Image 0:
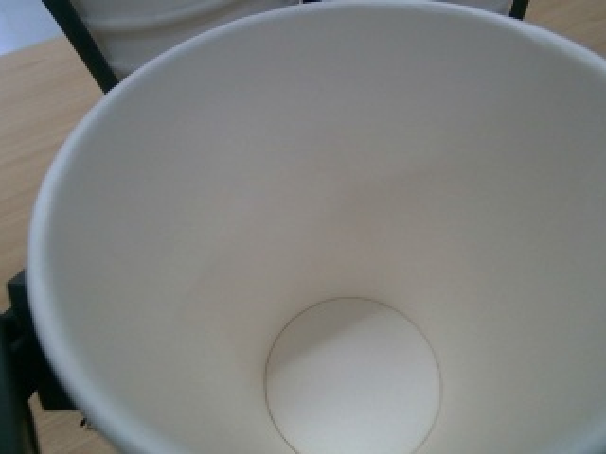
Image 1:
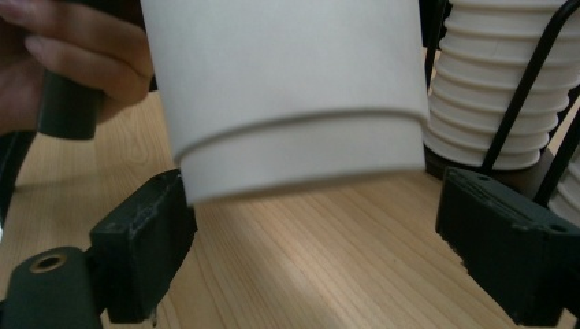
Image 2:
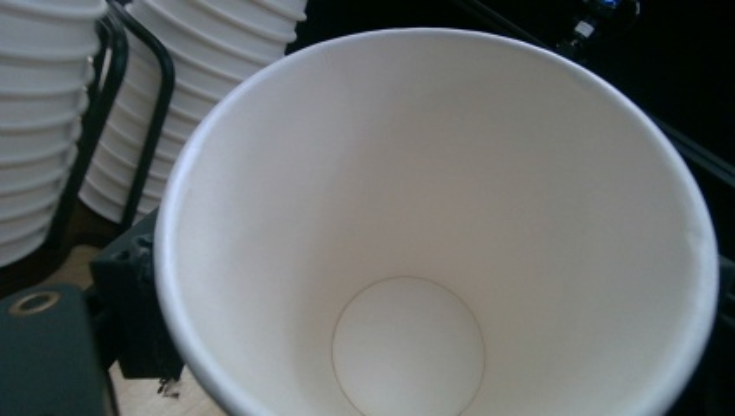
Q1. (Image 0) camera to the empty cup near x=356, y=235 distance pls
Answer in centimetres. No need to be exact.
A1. 11 centimeters

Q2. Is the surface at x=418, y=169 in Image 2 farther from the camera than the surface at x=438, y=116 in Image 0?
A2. yes

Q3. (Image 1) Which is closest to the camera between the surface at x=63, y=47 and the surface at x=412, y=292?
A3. the surface at x=63, y=47

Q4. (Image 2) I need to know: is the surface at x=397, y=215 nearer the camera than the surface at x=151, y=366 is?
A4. no

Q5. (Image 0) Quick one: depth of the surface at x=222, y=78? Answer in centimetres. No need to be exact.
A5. 8 centimeters

